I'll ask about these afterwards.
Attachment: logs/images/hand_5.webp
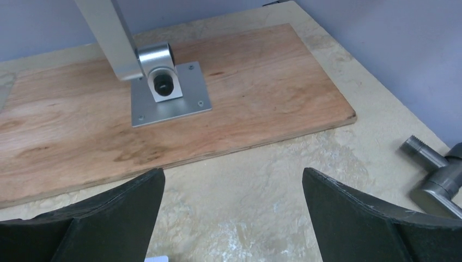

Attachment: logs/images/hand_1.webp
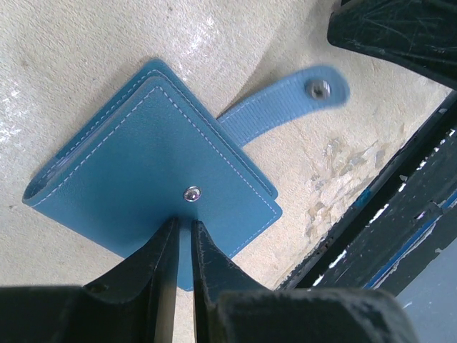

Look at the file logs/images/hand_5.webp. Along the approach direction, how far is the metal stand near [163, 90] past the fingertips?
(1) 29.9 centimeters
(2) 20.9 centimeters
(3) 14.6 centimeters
3
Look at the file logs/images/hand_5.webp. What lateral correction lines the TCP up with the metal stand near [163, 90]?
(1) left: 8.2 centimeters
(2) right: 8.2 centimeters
1
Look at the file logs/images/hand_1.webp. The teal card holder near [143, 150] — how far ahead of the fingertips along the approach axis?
0.7 centimeters
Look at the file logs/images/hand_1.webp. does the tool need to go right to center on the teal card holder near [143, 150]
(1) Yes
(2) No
2
